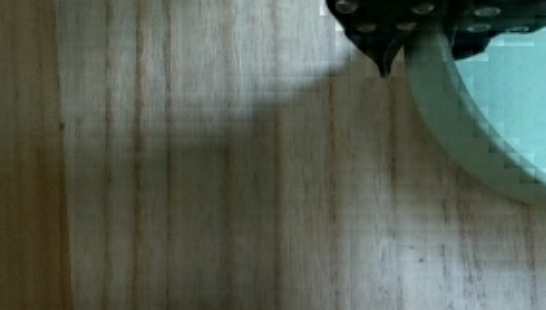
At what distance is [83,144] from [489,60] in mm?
135

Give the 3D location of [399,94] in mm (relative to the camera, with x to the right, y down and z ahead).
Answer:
(43, -21, 203)

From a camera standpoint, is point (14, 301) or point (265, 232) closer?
point (14, 301)

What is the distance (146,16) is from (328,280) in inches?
4.36

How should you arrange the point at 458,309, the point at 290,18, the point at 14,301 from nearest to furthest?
1. the point at 14,301
2. the point at 458,309
3. the point at 290,18

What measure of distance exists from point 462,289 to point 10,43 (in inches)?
6.21

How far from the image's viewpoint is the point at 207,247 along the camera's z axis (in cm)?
19.5

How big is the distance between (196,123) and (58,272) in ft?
0.21

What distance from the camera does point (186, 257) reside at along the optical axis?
7.67 inches

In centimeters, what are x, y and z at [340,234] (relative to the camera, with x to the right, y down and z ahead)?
(2.2, 2.6, 19.5)

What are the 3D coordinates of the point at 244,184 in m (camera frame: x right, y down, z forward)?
(-0.010, 0.010, 0.199)

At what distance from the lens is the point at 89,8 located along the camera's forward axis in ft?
0.69

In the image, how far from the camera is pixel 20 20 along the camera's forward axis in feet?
0.60

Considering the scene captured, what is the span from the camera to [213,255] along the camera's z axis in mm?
195

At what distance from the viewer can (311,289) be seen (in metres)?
0.19

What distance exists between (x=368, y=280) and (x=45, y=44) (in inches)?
5.19

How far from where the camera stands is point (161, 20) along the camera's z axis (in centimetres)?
21.0

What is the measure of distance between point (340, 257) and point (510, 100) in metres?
0.07

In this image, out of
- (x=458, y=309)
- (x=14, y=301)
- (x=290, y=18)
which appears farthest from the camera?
(x=290, y=18)

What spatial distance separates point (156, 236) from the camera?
19.6 centimetres

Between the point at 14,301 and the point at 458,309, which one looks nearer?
the point at 14,301

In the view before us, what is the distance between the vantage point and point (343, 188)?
0.20 m
